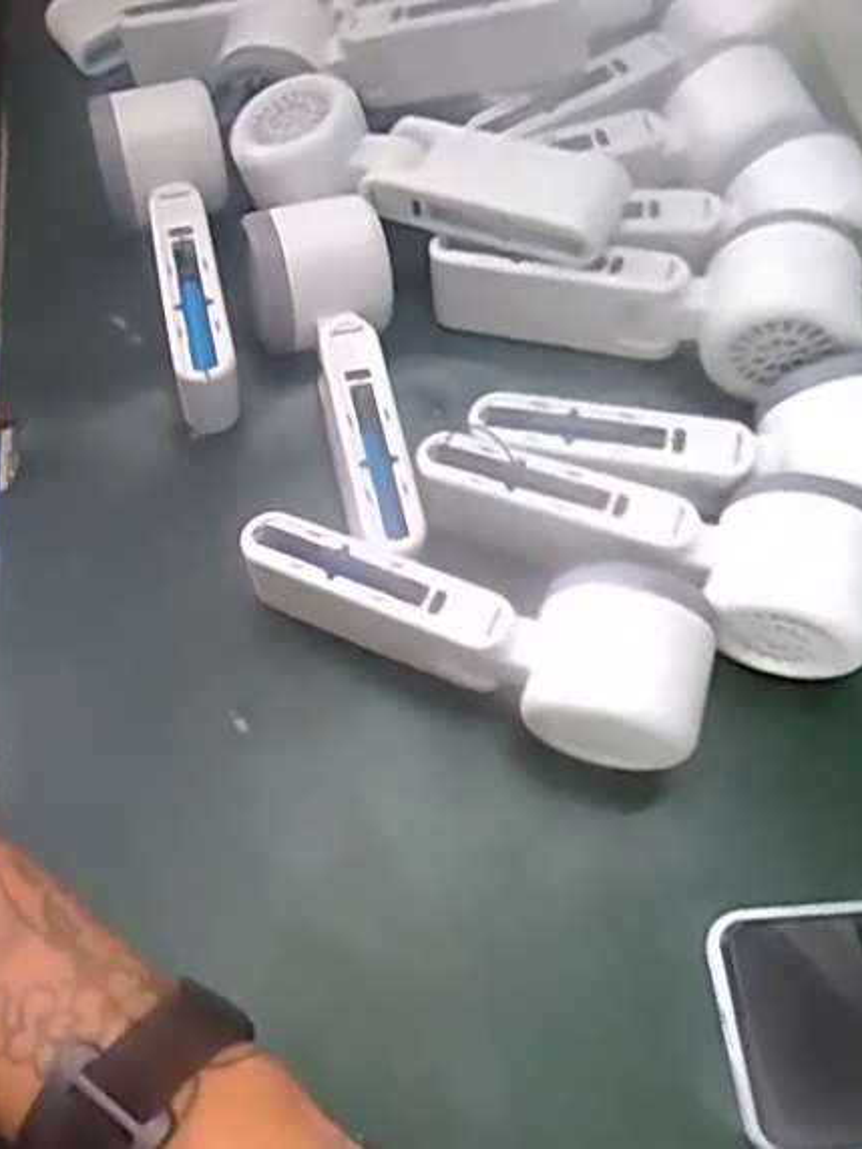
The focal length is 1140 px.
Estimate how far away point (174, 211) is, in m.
0.461
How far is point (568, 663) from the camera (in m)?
0.371
